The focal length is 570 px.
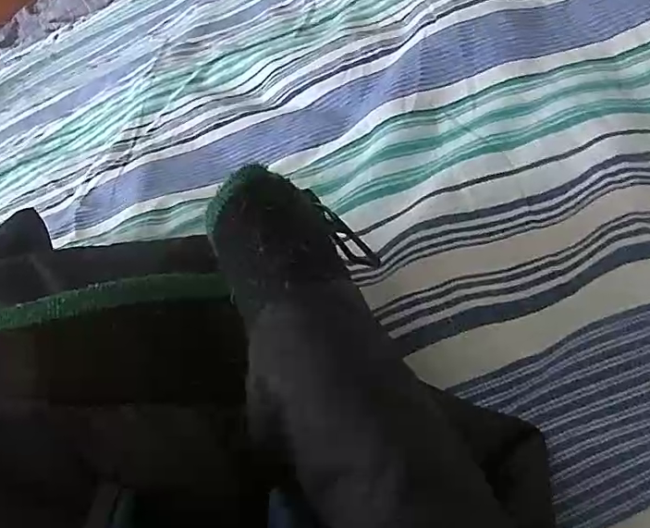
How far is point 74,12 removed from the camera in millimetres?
1151

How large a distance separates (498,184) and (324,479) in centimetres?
13.5

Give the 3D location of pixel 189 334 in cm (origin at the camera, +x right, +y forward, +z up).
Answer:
(-3.3, 13.6, -1.7)

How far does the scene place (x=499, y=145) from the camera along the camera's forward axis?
0.693ft

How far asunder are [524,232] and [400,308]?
0.160ft

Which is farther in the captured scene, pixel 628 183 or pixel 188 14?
pixel 188 14

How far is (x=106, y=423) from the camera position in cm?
11.5

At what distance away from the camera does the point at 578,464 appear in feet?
0.378

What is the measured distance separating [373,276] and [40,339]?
0.104 meters

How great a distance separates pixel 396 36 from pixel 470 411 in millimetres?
259

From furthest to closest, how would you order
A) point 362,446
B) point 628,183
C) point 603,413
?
1. point 628,183
2. point 603,413
3. point 362,446

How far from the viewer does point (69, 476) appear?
106 mm

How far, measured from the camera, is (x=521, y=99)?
227mm

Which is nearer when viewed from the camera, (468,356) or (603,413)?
(603,413)

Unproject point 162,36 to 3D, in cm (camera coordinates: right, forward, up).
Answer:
(-17.5, 60.3, 26.9)

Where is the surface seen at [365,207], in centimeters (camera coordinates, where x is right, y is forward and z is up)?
(1.6, 21.3, 2.1)

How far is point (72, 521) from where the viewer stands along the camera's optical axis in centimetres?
10.0

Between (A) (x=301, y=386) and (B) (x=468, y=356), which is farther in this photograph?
(B) (x=468, y=356)

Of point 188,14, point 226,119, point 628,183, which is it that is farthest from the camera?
point 188,14

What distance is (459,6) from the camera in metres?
0.311

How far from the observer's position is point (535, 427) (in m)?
0.120

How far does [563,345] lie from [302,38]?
318 millimetres

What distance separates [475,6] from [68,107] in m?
0.407
